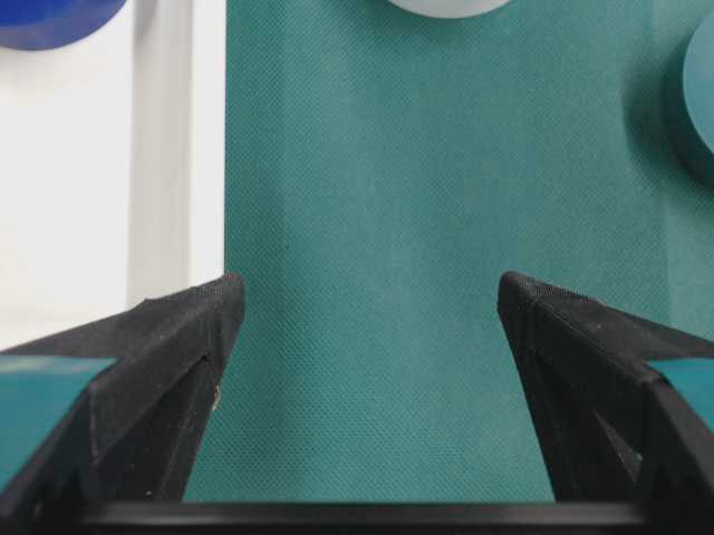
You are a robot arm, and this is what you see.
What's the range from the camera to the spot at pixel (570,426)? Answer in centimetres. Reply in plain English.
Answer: That's 13.0 cm.
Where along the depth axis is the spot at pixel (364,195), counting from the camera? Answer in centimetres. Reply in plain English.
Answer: Close to 24.0 cm.
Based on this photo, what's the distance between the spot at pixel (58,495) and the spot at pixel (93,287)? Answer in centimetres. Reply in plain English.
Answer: Looks like 15.9 cm.
